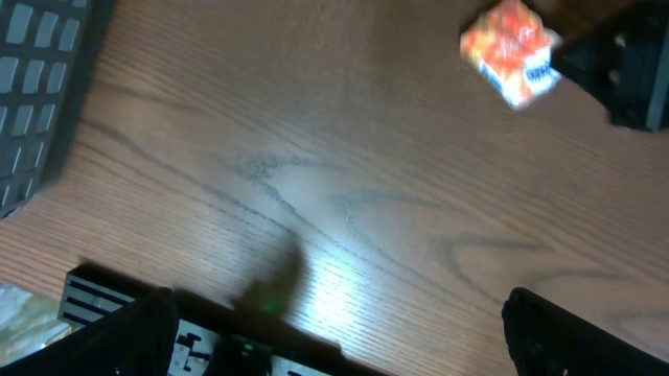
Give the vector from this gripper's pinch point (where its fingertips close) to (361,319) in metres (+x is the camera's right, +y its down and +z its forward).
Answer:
(0.027, 0.106, 0.267)

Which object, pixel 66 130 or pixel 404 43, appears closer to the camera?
pixel 404 43

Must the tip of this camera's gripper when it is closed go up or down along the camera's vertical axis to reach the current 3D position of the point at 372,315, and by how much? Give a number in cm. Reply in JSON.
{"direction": "down", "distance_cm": 10.2}

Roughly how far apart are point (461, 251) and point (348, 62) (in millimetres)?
214

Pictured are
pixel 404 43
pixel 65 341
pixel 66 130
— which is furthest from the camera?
pixel 66 130

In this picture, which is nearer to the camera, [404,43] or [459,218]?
[404,43]

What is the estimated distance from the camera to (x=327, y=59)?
30.7cm

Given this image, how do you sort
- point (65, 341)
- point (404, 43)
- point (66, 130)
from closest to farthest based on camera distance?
1. point (65, 341)
2. point (404, 43)
3. point (66, 130)

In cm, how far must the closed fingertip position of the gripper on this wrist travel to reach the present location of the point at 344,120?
24.3

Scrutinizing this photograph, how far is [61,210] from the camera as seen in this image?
35.2 centimetres

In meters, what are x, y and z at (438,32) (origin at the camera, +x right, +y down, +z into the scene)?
(0.090, -0.138, 0.298)

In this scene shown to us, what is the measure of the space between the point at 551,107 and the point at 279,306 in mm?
331

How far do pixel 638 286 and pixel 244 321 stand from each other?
1.343 ft

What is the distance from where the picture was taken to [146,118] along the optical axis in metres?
0.327

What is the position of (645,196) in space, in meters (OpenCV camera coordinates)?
(0.294, 0.008, 0.320)

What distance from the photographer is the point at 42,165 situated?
1.020 ft

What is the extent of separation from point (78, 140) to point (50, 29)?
0.122 meters

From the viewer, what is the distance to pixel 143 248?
1.171 ft

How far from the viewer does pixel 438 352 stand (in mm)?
367

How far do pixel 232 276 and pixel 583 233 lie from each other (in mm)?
358

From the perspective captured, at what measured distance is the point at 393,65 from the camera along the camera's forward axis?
1.002 ft

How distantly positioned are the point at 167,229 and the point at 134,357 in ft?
0.972

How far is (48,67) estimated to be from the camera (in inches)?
10.24

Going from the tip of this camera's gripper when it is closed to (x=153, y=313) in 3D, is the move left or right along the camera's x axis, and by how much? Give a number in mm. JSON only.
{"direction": "left", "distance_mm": 46}

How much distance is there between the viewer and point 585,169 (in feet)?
1.040

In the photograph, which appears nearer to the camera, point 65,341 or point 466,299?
point 65,341

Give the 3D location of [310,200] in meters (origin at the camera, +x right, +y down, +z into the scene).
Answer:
(-0.025, 0.011, 0.336)
